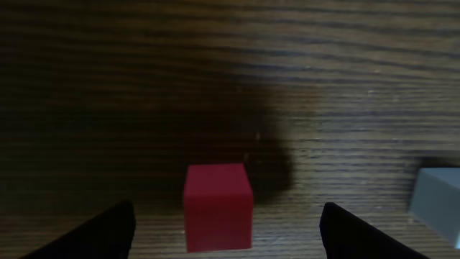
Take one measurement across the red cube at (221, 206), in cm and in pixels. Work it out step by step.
Actual span ≈ 2.4 cm
Endpoints: (185, 208), (252, 206)
Span in the image = √((252 − 185)² + (208 − 206)²) = 67 px
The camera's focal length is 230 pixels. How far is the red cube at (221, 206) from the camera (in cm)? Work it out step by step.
Depth = focal length × actual span ÷ span in the image = 230 × 2.4 ÷ 67 = 8.2 cm
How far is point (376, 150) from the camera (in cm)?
11.4
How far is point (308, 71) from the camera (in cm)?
10.2
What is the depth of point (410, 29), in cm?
10.1
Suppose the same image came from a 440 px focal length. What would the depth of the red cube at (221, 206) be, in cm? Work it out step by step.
Depth = focal length × actual span ÷ span in the image = 440 × 2.4 ÷ 67 = 15.8 cm
